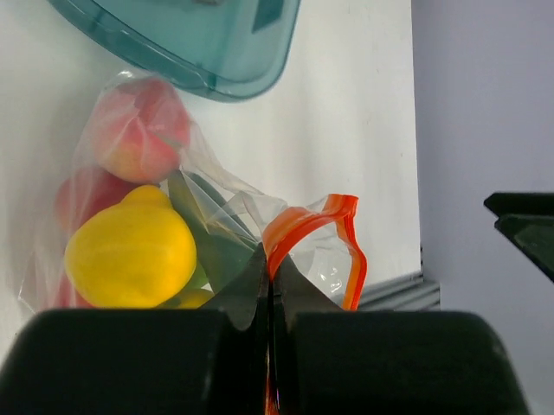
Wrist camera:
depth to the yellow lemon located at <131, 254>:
200 mm
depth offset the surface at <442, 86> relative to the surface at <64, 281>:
462 mm
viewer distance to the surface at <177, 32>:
378 mm
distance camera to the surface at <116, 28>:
258 mm
